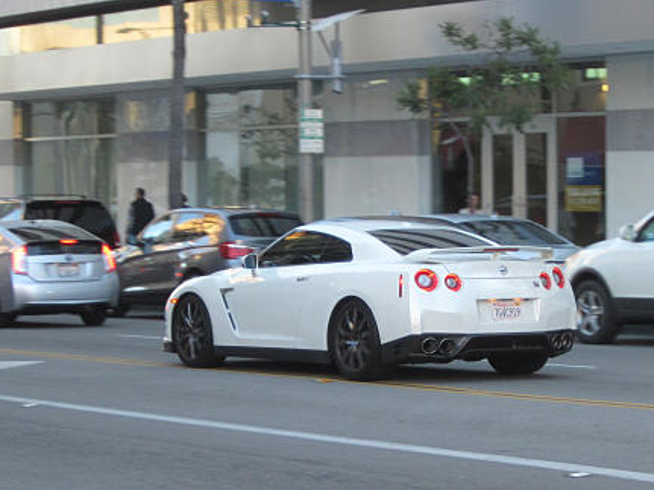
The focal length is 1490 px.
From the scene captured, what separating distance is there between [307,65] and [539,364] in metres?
14.4

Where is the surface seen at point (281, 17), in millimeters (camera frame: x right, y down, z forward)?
(-1016, -5100, 33729)

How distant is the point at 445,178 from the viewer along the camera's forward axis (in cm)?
3107

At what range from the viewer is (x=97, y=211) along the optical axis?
26917mm

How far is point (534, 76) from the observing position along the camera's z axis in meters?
25.8

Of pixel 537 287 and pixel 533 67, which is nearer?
pixel 537 287

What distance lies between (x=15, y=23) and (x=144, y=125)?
5799mm

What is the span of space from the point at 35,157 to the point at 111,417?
33152mm

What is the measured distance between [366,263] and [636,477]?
5232 mm

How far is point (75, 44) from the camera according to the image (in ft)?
130

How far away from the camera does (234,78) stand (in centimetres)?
3420

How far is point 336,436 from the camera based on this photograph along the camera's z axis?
10.0 meters

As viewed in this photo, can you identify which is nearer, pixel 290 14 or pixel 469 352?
pixel 469 352

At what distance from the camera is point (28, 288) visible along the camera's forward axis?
21.5 meters

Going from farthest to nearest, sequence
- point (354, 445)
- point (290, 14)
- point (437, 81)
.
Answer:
point (290, 14)
point (437, 81)
point (354, 445)

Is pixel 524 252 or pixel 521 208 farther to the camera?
pixel 521 208

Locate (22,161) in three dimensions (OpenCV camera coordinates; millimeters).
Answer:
(-8819, -2409, 43727)

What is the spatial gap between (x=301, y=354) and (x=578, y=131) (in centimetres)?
1574

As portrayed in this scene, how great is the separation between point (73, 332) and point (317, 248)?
7718mm

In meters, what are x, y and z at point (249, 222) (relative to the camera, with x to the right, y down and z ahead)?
(-1.19, -0.35, 23.15)

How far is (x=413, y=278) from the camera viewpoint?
1261cm

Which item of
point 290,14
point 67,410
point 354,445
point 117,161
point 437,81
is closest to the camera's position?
point 354,445

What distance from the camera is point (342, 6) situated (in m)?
32.4
